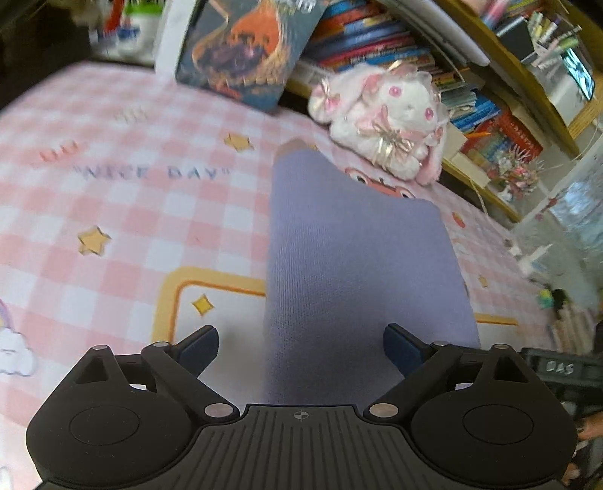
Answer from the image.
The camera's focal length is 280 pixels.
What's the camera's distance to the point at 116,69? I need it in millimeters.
300 millimeters or so.
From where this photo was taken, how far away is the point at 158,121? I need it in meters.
Close to 0.267 meters.
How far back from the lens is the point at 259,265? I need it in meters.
The depth is 0.218 meters.
